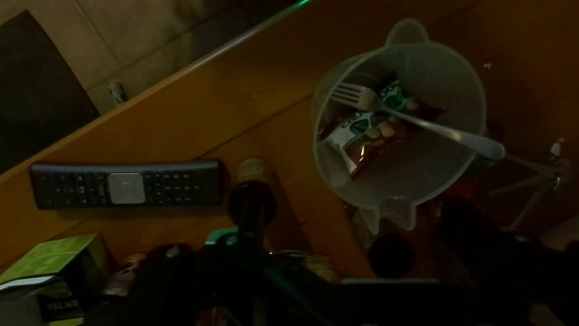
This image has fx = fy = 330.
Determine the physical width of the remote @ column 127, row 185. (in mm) About 43 mm across.
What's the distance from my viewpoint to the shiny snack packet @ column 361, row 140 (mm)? It's 322 mm away.
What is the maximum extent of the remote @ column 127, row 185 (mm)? 192 mm.
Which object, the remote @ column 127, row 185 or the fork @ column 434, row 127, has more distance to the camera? The remote is more distant.
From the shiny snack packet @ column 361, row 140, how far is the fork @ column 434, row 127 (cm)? Close to 7.1 cm.
